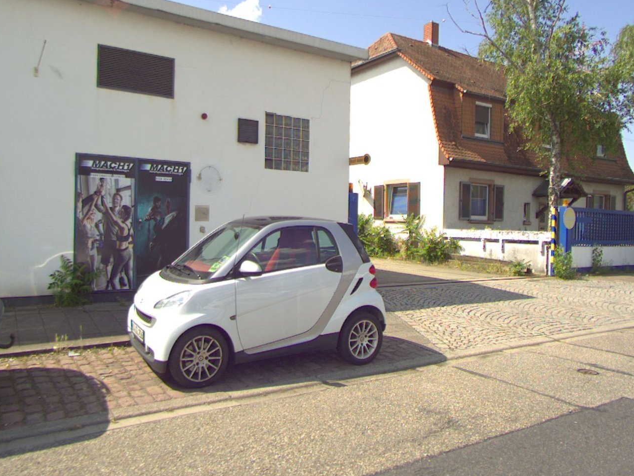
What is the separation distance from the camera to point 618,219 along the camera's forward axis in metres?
16.8

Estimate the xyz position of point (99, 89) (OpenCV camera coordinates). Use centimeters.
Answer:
(-338, -222, 728)

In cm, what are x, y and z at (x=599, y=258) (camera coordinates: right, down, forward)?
(867, 60, 1594)

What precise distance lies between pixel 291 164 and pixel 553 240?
30.3 feet

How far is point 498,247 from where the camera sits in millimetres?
16478

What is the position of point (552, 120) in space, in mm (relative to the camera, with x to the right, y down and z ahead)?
(7441, -3600, 16130)

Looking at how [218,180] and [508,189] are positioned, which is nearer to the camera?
[218,180]

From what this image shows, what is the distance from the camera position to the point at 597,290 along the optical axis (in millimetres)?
11493

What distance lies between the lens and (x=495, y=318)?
26.2 ft

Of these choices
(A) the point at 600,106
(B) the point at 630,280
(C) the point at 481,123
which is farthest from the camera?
(C) the point at 481,123

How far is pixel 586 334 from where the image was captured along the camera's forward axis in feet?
23.1

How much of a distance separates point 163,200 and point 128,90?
5.81 feet

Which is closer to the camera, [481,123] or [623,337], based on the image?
[623,337]

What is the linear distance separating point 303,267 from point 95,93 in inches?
181

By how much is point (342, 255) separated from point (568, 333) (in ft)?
12.7

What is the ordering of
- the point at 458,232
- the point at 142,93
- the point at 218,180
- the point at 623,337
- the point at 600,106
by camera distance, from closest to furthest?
the point at 623,337
the point at 142,93
the point at 218,180
the point at 600,106
the point at 458,232

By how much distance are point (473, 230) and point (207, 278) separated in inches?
558

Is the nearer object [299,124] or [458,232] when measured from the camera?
[299,124]

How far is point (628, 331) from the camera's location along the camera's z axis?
7395 millimetres

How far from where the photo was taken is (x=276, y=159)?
9158mm

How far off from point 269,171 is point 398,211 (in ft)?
39.3

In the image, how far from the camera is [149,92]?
305 inches

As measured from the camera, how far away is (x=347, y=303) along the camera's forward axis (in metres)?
5.35
